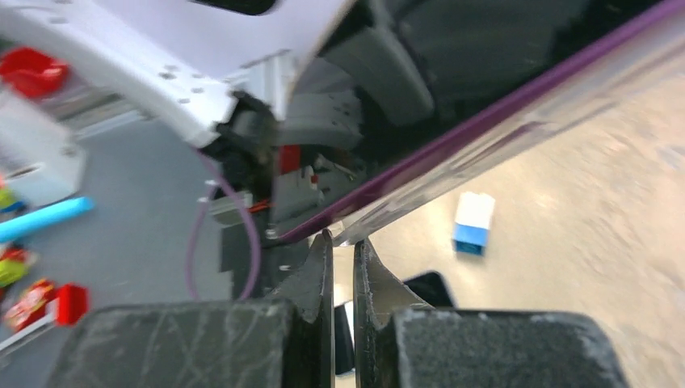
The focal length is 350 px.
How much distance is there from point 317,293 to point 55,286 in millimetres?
619

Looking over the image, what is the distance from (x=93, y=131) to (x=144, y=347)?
2.851ft

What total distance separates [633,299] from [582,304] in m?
0.04

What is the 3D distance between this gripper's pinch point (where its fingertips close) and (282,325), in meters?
0.12

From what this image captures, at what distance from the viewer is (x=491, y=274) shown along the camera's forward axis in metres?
0.36

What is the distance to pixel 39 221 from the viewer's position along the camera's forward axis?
0.58 metres

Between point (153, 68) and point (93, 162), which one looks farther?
point (93, 162)

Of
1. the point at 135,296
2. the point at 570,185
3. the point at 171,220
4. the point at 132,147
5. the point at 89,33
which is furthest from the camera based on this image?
the point at 132,147

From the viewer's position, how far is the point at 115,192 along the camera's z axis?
1.967 feet

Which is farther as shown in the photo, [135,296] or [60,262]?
[60,262]

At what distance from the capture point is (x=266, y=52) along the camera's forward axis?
659mm

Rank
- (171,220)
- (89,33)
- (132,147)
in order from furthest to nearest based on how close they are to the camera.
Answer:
1. (132,147)
2. (171,220)
3. (89,33)

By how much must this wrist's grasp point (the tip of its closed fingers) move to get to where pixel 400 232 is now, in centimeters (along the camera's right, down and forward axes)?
(6.3, 1.4, 26.9)

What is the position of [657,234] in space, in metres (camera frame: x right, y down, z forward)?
(0.301, 0.034, 0.337)

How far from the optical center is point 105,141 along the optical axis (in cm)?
68.6

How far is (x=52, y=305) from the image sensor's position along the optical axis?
47.4 cm

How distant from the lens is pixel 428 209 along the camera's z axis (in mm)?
421

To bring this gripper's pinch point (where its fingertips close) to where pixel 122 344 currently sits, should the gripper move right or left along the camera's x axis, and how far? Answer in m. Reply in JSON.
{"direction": "left", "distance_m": 0.019}

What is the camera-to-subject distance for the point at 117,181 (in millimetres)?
613

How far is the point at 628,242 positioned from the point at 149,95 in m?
0.49

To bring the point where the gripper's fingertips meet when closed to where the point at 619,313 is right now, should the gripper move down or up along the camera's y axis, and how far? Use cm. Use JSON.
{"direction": "down", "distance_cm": 7.8}

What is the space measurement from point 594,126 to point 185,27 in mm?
633

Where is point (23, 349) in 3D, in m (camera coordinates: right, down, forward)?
(-0.460, 0.212, 0.490)

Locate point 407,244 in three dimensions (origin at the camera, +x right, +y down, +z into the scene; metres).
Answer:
(0.068, 0.053, 0.408)

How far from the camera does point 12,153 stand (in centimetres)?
56.1

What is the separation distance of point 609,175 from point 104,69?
51.9 cm

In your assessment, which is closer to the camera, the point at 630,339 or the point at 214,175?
the point at 630,339
